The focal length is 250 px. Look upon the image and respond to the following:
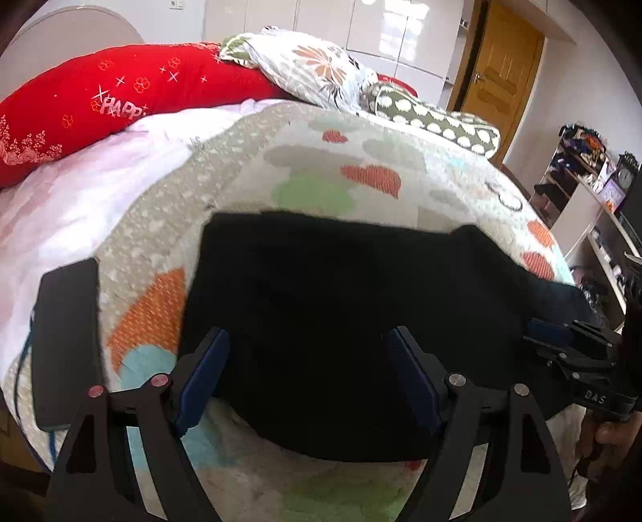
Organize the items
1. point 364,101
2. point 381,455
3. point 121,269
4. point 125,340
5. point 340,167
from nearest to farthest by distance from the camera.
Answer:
point 381,455, point 125,340, point 121,269, point 340,167, point 364,101

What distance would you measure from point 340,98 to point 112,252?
1.978ft

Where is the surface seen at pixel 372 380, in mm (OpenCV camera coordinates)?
(35, 65, 124)

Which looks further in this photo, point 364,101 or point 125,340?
point 364,101

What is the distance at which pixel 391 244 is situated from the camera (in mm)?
195

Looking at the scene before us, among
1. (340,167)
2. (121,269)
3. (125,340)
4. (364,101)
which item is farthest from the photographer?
(364,101)

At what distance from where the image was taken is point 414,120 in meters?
0.55

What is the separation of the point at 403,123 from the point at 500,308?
1.866 ft

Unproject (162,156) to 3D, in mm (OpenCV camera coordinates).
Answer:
(-230, -166, 312)

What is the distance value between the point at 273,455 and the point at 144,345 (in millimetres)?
111

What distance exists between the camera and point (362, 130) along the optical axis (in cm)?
43.9

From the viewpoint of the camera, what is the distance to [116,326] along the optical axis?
14.2 centimetres

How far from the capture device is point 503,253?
0.738 feet

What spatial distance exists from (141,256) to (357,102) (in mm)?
716

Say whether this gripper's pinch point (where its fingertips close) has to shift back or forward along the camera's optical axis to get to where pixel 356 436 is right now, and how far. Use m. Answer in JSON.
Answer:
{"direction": "back", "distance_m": 0.027}

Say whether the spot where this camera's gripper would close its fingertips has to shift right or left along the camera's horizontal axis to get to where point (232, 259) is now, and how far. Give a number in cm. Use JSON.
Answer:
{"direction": "left", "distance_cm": 4.6}

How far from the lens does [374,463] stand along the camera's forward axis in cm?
11.0

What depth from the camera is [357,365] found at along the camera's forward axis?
12.8 cm

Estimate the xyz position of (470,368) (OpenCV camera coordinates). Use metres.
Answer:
(0.121, 0.079, 0.144)

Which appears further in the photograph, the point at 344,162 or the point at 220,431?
the point at 344,162

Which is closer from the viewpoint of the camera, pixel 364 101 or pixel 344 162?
pixel 344 162

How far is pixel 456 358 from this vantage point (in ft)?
0.48

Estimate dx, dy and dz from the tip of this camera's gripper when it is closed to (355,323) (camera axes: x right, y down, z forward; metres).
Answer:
(0.028, 0.002, 0.015)

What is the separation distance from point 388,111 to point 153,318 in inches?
26.74

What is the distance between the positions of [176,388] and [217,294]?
72 millimetres

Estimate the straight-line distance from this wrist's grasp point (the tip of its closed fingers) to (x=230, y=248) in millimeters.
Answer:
67

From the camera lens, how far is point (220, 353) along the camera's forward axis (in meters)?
0.10
